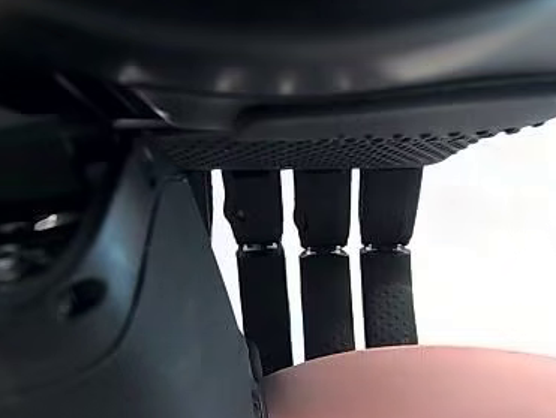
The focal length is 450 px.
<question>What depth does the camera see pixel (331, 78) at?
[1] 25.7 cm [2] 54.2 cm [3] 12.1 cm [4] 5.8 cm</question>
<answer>[4] 5.8 cm</answer>
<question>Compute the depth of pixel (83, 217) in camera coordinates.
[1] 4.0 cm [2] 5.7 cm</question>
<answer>[2] 5.7 cm</answer>
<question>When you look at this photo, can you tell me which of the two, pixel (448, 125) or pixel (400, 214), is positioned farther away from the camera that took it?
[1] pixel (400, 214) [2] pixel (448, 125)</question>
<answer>[1] pixel (400, 214)</answer>
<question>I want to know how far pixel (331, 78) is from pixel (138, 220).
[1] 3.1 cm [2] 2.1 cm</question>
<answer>[1] 3.1 cm</answer>
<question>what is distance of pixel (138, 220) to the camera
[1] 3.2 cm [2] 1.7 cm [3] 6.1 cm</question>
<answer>[3] 6.1 cm</answer>
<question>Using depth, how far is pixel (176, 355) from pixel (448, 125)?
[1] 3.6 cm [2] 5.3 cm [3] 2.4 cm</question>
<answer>[2] 5.3 cm</answer>
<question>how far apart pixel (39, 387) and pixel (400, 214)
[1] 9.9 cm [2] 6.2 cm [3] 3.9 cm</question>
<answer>[1] 9.9 cm</answer>
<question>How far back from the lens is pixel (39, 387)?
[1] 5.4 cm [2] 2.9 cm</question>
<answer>[1] 5.4 cm</answer>
